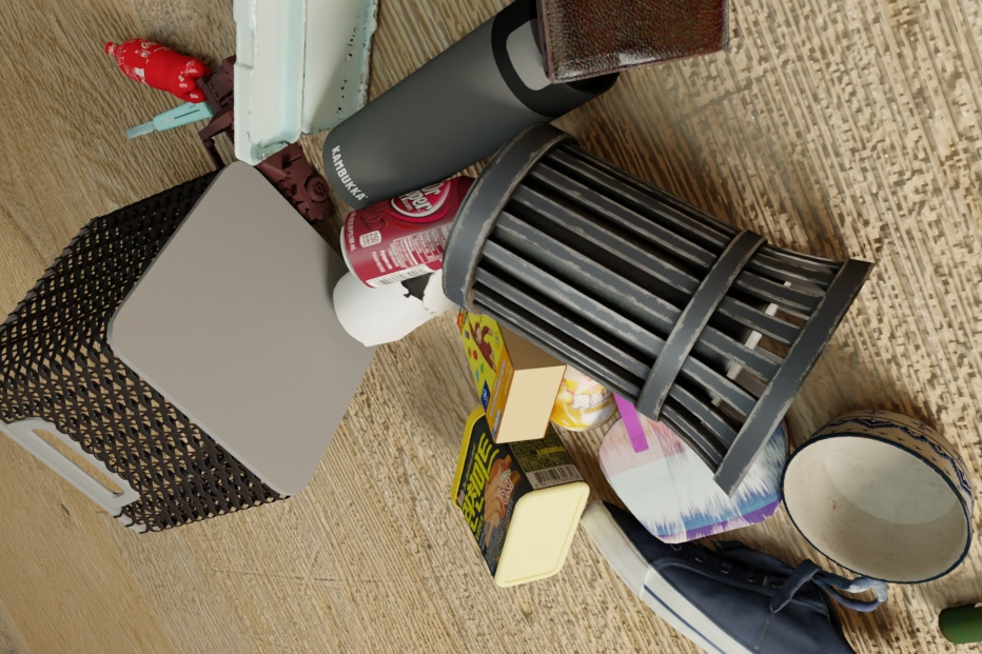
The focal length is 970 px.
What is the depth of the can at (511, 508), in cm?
83.3
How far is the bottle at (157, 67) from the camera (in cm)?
94.6
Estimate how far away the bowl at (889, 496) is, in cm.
64.3
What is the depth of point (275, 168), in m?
0.860
